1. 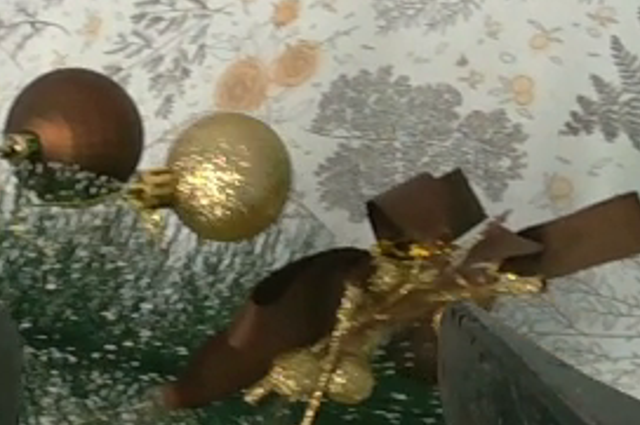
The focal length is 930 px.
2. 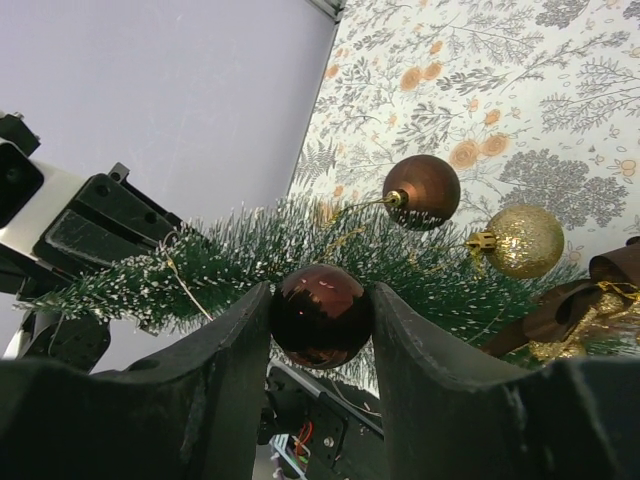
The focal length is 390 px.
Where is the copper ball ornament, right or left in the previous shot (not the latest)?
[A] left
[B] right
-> [A] left
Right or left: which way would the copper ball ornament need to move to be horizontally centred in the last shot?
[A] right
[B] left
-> [B] left
